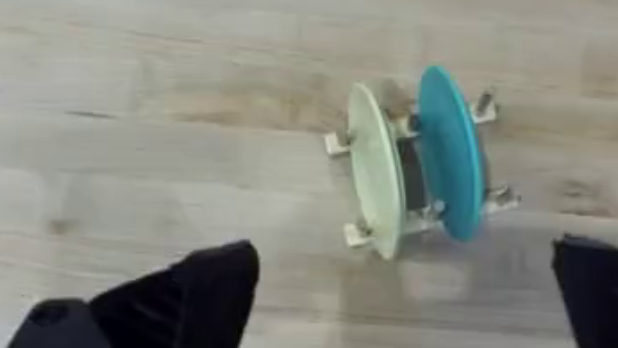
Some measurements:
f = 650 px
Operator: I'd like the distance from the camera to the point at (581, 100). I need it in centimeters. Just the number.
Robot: 47.6
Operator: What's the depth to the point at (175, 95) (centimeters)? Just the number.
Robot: 50.8
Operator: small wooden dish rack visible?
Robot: Yep.
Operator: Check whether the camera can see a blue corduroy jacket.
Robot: Nope.
